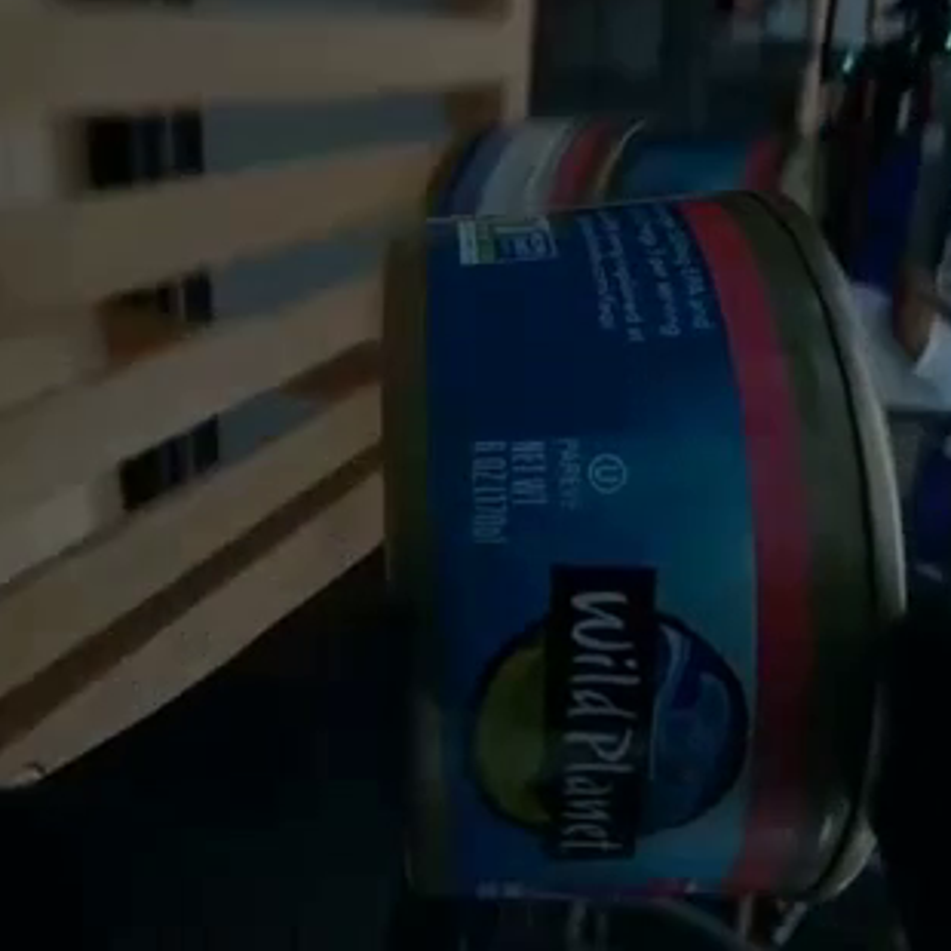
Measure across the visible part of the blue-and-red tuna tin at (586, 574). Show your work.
True size ≈ 4.4 cm
Opposite edges: (398, 586), (904, 556)
Apparent size = √((904 - 398)² + (586 - 556)²) = 507 px
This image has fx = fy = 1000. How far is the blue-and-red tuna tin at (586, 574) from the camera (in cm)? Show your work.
Distance from the camera = focal length · true size / apparent size = 1000 · 4.4 / 507 = 8.7 cm
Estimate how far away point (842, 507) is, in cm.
8.7
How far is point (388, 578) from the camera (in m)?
0.090
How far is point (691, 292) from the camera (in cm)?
9.3
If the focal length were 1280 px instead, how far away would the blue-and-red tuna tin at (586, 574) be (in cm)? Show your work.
Distance from the camera = focal length · true size / apparent size = 1280 · 4.4 / 507 = 11.1 cm
